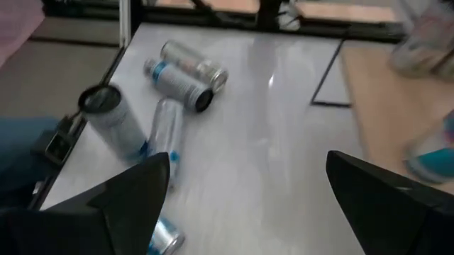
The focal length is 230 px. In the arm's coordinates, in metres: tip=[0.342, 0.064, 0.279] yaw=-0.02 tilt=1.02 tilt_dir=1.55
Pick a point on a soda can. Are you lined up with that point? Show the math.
Soda can: at (202, 68)
Spot straight below the gripper: below the picture
Error right in the picture: about -0.062 m
Error up in the picture: about 0.331 m
Picture right, in the arm's axes = (cos(yaw), sin(yaw)) = (cos(-0.02), sin(-0.02)) = (1.000, -0.020)
Picture up, in the arm's axes = (-sin(yaw), cos(yaw)) = (0.020, 1.000)
Move = error right * picture right + error up * picture up = -0.062 * (1.000, -0.020) + 0.331 * (0.020, 1.000) = (-0.055, 0.332) m
New position = tip + move = (0.342, 0.064) + (-0.055, 0.332) = (0.287, 0.396) m
Distance to move = sqrt((-0.055)^2 + 0.332^2) = 0.337 m
Lined up (within 0.02 m)? 0.337 >= 0.02, so no
